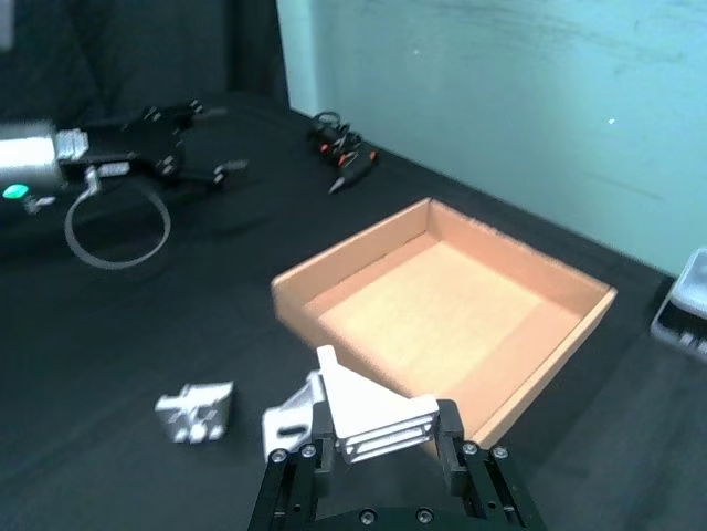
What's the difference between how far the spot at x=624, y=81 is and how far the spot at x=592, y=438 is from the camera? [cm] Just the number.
32.5
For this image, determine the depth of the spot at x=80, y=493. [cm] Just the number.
26.0
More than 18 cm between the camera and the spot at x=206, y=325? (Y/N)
Y.
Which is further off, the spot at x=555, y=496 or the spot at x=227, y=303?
spot at x=227, y=303
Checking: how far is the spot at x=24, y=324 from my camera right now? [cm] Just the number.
36.7
